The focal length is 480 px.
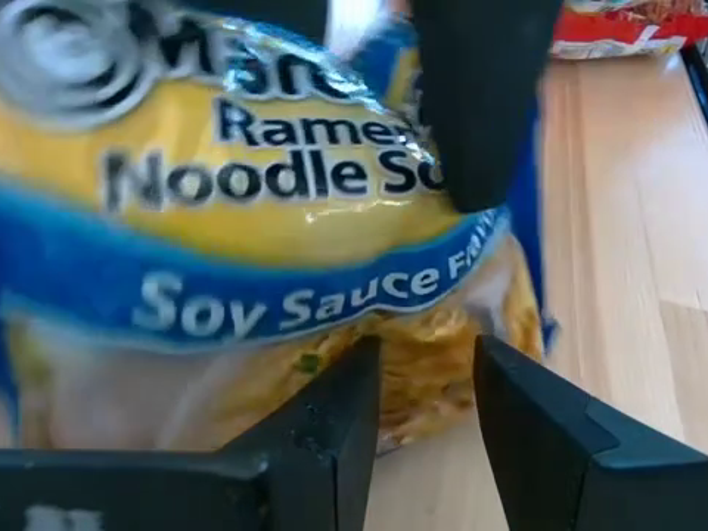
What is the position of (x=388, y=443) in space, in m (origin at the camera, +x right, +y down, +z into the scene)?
(0.009, 0.044, 0.118)

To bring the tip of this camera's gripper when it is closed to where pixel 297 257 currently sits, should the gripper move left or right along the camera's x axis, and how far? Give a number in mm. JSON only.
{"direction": "left", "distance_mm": 27}

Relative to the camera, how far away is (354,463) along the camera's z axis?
0.072 m

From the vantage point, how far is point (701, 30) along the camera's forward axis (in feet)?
0.839

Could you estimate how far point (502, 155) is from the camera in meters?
0.085

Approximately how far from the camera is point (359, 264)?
93 millimetres

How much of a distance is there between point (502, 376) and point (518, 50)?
0.184ft

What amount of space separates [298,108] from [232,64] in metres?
0.014

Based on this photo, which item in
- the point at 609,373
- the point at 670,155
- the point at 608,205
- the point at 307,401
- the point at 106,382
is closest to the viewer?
the point at 307,401

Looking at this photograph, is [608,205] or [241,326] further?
[608,205]

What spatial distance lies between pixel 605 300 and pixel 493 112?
109 millimetres

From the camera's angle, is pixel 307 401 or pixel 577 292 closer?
pixel 307 401

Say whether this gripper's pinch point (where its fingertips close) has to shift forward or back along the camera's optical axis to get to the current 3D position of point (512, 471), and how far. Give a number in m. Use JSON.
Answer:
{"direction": "back", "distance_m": 0.029}

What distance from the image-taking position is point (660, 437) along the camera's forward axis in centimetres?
6.0

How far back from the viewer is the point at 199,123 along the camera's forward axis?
8.5 cm

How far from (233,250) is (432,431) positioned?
0.240 ft

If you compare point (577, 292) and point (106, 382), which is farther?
point (577, 292)

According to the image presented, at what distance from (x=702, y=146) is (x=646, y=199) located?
6.5 centimetres

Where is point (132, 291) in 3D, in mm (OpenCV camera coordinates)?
(-39, 5, 86)

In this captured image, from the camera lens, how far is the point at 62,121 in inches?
3.17

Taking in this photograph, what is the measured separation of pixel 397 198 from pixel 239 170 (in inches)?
1.17

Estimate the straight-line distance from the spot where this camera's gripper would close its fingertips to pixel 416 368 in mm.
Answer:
4

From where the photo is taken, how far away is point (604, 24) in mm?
234

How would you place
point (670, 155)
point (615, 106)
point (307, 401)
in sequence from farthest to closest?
1. point (615, 106)
2. point (670, 155)
3. point (307, 401)

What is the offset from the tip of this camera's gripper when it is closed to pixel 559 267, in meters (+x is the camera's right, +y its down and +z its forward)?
(0.058, -0.019, 0.060)

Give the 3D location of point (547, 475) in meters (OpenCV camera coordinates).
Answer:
(0.028, 0.030, 0.067)

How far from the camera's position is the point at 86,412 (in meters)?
0.095
